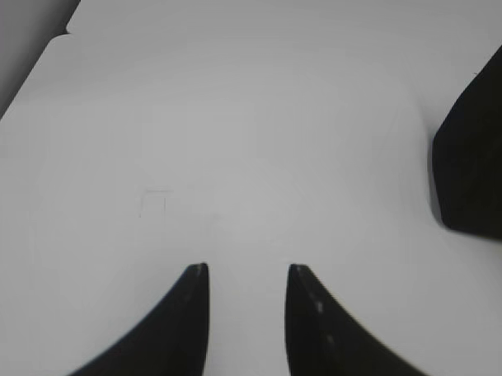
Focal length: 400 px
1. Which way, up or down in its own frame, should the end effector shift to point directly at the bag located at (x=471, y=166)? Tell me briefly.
Shift down.
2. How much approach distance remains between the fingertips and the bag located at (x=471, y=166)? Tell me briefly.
Approximately 0.251 m.
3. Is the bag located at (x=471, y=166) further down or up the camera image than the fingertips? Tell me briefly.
In the camera image, the bag located at (x=471, y=166) appears further up.
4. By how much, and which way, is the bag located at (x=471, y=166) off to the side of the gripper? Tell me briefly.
From here, 0.203 m to the right.
